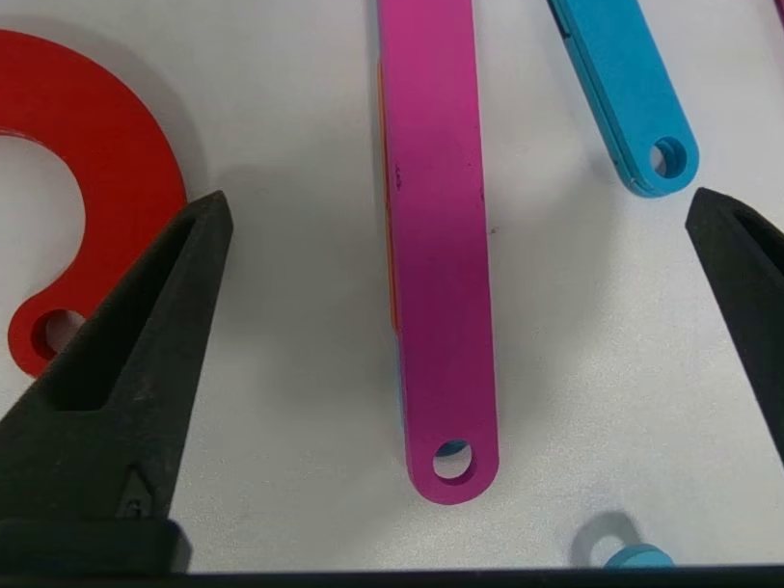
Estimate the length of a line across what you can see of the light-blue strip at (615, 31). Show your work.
Real span ~ 1.9 cm
Opposite edges: (568, 51), (645, 20)
Apparent span = sqrt((645 - 568)**2 + (51 - 20)**2) = 83 px
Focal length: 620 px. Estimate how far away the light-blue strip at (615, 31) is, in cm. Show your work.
Depth = focal length * real span / apparent span = 620 * 1.9 / 83 = 14.2 cm
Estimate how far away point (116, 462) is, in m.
0.070
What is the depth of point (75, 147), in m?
0.115
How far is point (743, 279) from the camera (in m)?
0.104
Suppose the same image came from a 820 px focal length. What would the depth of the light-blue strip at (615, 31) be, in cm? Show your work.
Depth = focal length * real span / apparent span = 820 * 1.9 / 83 = 18.8 cm
